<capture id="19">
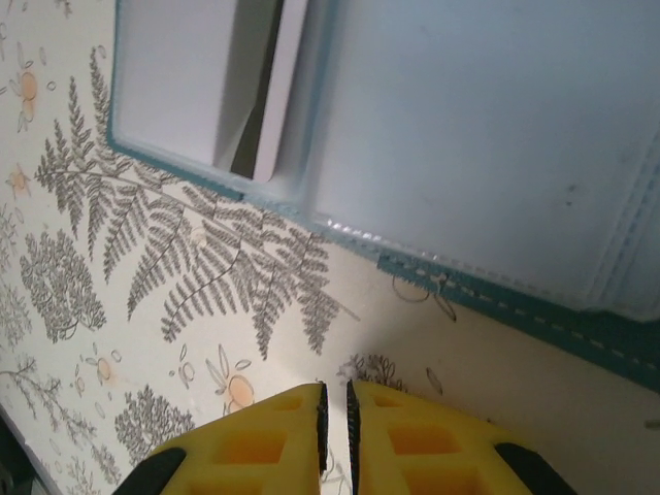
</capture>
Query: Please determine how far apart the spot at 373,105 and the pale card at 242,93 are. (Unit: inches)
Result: 1.3 inches
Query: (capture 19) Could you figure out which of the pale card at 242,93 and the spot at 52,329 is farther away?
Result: The spot at 52,329
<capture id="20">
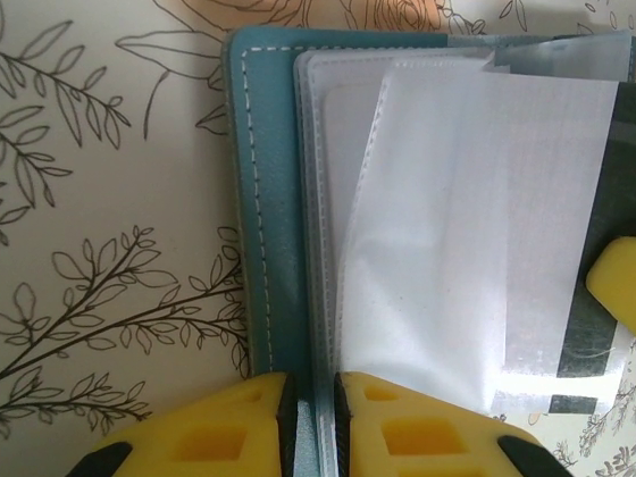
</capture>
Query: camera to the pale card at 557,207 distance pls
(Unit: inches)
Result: 4.2 inches
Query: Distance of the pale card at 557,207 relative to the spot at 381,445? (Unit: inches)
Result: 3.0 inches
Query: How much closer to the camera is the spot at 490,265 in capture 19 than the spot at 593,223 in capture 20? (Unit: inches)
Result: 1.5 inches
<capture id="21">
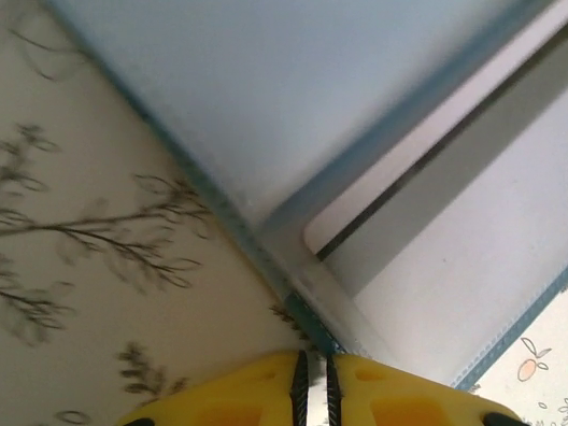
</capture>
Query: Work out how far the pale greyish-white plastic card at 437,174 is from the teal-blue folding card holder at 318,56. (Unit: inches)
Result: 1.4 inches
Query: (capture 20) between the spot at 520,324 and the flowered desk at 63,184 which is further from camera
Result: The spot at 520,324
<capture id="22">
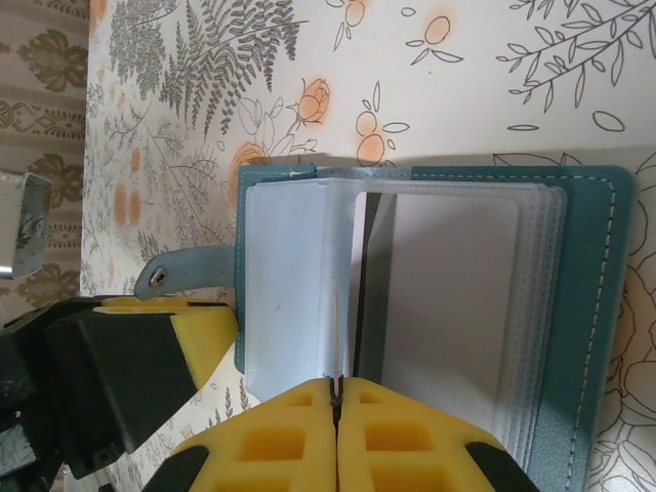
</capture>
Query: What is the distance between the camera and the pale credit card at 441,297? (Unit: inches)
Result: 4.2 inches
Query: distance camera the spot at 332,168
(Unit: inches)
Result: 6.1 inches
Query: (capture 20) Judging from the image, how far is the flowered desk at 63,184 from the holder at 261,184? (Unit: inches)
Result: 1.3 inches
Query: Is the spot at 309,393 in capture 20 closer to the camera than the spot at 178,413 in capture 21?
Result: No
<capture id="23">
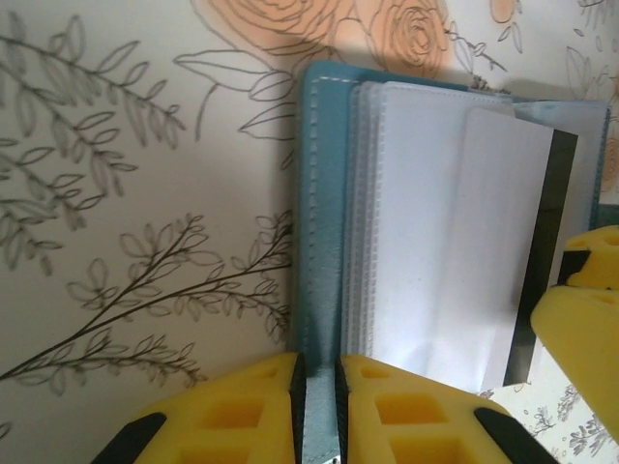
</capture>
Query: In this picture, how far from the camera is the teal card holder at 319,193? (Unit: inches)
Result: 3.4 inches
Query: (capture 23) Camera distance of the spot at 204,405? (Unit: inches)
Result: 2.8 inches
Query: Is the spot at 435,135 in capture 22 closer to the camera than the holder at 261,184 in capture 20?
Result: No
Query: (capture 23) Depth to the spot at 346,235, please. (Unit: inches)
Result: 3.6 inches
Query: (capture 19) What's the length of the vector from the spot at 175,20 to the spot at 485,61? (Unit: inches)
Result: 2.9 inches
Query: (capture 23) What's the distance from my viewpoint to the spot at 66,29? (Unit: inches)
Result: 2.4 inches
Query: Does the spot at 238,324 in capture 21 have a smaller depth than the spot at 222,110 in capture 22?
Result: Yes
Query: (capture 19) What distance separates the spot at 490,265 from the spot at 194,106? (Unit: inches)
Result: 3.0 inches
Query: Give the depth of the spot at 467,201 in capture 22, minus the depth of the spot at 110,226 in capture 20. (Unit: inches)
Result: 1.2 inches
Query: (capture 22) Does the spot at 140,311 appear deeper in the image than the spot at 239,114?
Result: No
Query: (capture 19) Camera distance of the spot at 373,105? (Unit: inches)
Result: 3.0 inches
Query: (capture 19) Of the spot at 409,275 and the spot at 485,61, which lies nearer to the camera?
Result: The spot at 485,61
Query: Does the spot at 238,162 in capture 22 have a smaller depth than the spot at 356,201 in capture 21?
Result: No
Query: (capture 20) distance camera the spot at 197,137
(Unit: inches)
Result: 3.0 inches
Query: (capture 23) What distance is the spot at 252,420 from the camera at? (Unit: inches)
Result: 2.8 inches
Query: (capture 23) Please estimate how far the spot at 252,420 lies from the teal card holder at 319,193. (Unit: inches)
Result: 1.9 inches
